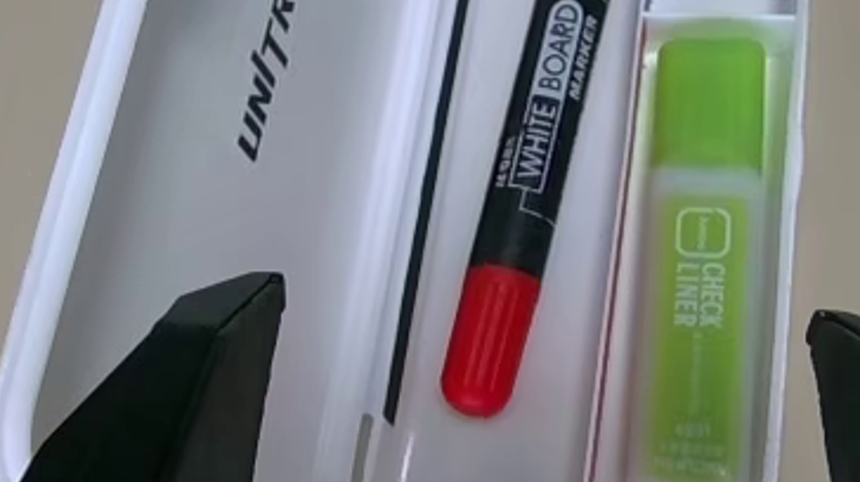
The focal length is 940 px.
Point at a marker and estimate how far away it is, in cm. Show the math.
Location: (530, 194)
Edge pixels: (496, 163), (564, 180)
Apparent size = √((564 − 496)² + (180 − 163)²) = 70 px
True size ≈ 1.7 cm
Distance = focal length × true size ÷ apparent size = 940 × 1.7 ÷ 70 = 22.8 cm
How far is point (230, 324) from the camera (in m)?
0.10
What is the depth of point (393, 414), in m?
0.21
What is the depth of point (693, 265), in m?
0.21
